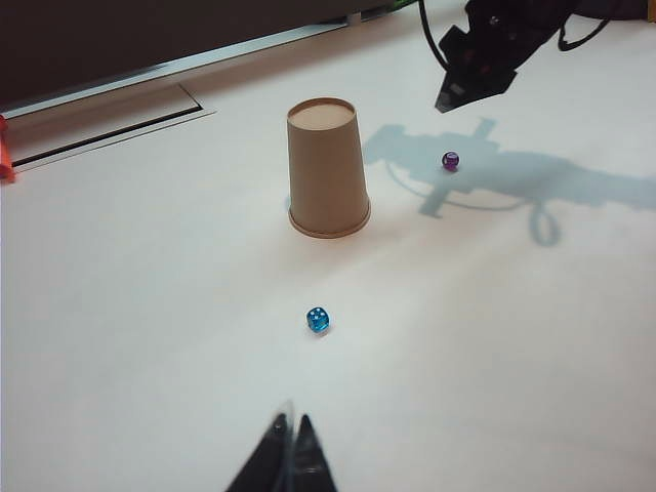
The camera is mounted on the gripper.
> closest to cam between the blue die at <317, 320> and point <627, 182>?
The blue die at <317, 320> is closer.
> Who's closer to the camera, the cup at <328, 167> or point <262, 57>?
The closer one is the cup at <328, 167>.
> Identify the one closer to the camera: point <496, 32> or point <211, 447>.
That would be point <211, 447>.
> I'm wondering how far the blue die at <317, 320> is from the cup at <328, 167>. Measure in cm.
11.5 cm or so.
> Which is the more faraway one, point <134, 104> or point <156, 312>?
I think point <134, 104>.
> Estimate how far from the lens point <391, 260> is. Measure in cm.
About 36.2 cm.
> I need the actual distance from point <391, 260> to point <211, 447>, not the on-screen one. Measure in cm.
Best guess: 18.2 cm.
